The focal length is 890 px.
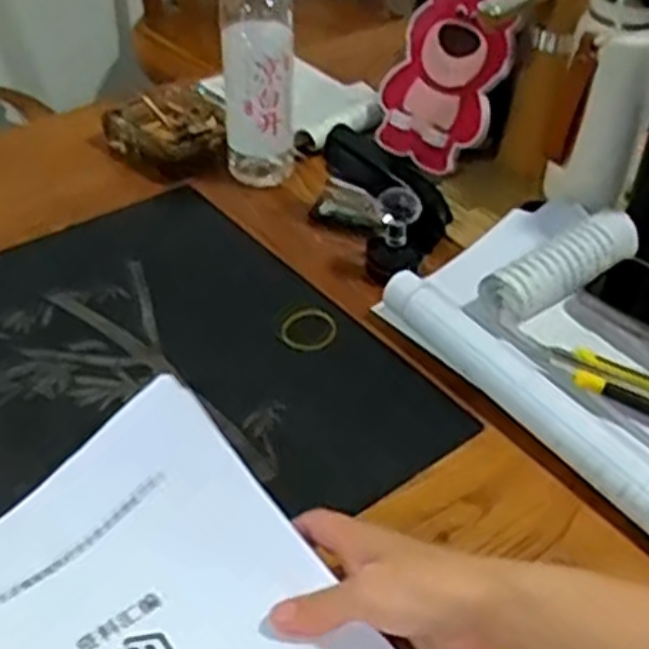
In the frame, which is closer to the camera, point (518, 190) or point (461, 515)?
point (461, 515)

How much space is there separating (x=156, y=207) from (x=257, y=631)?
18.82 inches

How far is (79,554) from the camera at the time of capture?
51.2 centimetres

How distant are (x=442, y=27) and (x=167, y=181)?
0.310m

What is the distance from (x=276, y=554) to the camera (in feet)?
1.595

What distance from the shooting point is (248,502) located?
0.507m

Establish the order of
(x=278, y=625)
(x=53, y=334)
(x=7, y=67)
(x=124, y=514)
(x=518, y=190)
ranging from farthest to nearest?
(x=7, y=67)
(x=518, y=190)
(x=53, y=334)
(x=124, y=514)
(x=278, y=625)

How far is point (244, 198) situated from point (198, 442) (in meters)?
0.383

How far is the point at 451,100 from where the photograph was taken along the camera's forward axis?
0.879m

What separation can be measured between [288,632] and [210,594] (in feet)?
0.169

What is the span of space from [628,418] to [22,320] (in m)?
0.475

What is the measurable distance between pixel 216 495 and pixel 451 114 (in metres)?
0.513

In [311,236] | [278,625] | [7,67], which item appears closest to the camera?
[278,625]

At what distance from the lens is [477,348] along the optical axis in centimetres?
64.9

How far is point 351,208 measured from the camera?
0.826m

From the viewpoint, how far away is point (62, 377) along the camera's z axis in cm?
68.4

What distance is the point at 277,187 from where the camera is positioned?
882mm

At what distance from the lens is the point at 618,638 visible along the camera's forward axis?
0.395 metres

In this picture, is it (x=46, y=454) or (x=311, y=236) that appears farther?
(x=311, y=236)

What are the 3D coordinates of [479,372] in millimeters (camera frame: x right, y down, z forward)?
(114, 36, 647)

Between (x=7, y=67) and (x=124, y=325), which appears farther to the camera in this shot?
(x=7, y=67)

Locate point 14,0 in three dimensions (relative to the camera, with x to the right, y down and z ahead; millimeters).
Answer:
(-632, -662, 1858)

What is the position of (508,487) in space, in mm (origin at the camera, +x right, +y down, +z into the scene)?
(124, 110, 594)
